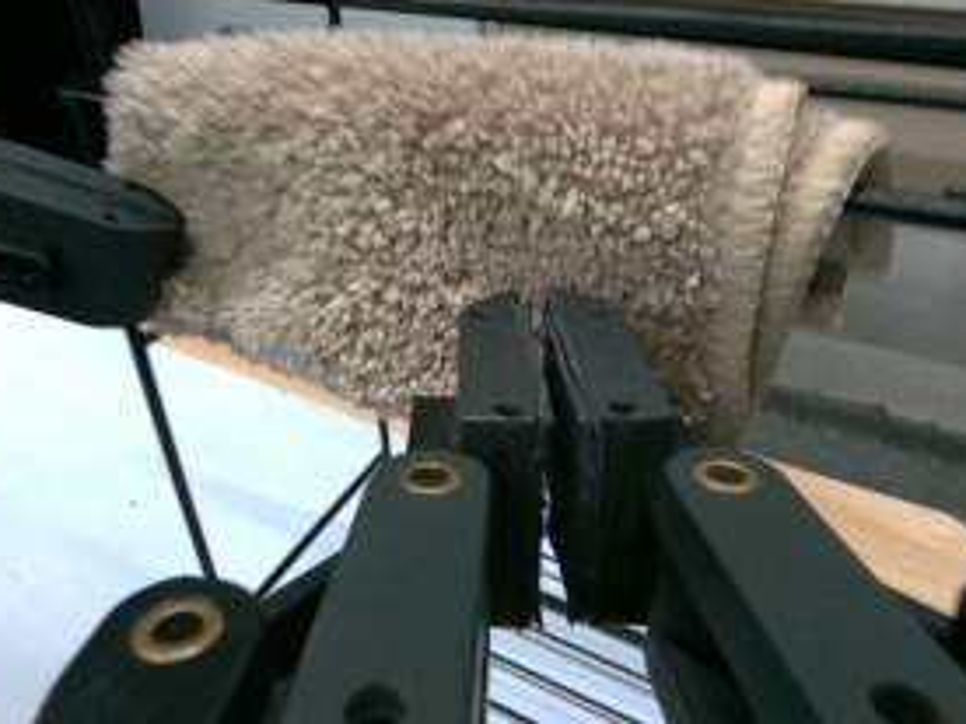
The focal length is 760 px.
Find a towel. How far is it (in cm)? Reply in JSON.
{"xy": [404, 173], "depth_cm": 14.6}
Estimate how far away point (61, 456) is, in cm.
44.6
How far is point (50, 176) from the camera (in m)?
0.146
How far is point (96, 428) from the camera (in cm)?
46.5
